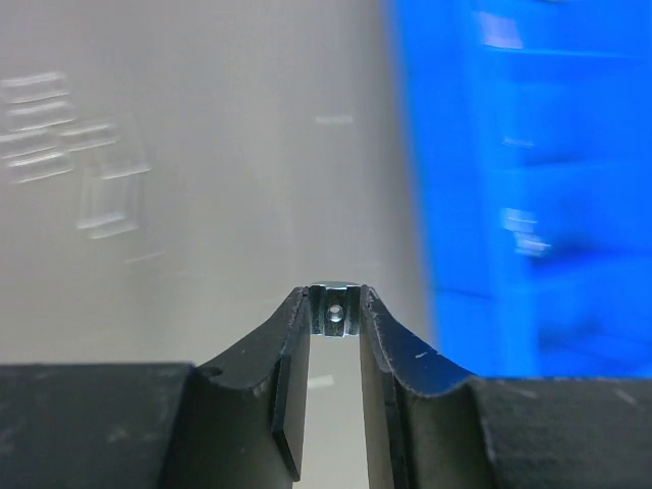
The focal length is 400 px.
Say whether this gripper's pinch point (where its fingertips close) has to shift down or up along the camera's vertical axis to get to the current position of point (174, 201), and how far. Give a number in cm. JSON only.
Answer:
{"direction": "up", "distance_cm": 4.6}

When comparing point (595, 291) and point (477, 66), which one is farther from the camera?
point (595, 291)

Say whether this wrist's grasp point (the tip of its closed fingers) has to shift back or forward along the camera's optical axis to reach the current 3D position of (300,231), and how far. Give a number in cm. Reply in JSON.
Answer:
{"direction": "forward", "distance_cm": 12.6}

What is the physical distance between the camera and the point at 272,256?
0.268 m

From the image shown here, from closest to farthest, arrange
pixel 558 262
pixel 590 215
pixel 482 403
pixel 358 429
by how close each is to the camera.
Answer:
pixel 482 403 < pixel 358 429 < pixel 558 262 < pixel 590 215

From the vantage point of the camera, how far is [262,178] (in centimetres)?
26.5

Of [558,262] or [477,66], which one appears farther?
[558,262]

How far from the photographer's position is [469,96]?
0.233m

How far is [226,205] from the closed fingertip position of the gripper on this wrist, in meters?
0.134

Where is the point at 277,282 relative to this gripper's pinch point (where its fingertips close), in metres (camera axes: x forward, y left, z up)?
(0.120, 0.037, -0.006)

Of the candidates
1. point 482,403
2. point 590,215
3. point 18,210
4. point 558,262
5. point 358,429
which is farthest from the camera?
point 590,215

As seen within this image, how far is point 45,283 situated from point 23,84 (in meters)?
0.108

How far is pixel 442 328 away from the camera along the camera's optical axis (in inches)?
11.70

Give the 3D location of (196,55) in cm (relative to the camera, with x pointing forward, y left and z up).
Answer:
(24.7, 8.5, 11.9)

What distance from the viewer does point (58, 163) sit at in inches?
8.58

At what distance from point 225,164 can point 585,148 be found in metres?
0.318

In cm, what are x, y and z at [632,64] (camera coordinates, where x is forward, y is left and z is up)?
(31.3, -23.9, 14.3)

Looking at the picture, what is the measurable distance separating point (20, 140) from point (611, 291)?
45.6 centimetres

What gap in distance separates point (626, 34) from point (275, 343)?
1.255 ft

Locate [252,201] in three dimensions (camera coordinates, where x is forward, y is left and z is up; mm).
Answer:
(262, 52, 29)

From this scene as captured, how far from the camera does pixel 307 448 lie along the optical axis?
0.916 ft

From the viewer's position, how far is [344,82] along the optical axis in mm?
289

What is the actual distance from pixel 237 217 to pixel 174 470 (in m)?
0.233

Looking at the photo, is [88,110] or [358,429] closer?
[88,110]

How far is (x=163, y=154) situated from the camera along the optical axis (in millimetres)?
240

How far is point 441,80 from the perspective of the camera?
0.254 meters

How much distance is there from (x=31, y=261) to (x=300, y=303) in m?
0.178
